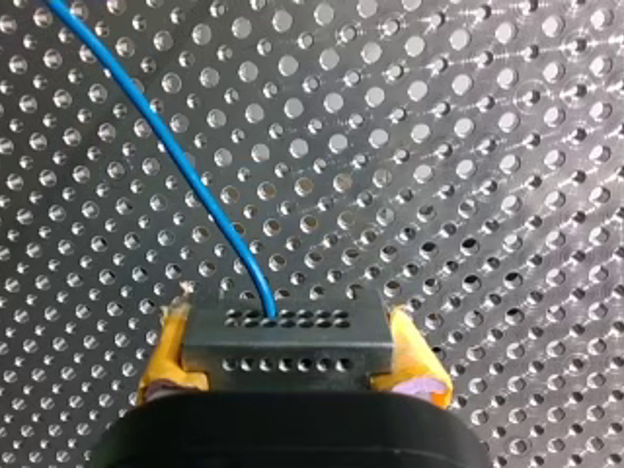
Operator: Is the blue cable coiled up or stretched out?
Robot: The blue cable is stretched out in a gentle curve.
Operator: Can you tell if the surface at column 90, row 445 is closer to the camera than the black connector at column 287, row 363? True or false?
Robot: False.
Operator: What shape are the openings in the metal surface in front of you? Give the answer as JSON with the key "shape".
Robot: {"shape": "round"}
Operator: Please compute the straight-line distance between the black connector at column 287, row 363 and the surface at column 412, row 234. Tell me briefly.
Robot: Best guess: 20 cm.
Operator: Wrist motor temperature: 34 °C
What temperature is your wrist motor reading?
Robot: My wrist motor is reading 34 °C.
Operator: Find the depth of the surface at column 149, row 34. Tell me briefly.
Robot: 29 cm.
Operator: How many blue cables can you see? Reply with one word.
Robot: One
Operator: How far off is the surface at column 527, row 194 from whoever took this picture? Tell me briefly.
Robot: 29 cm.
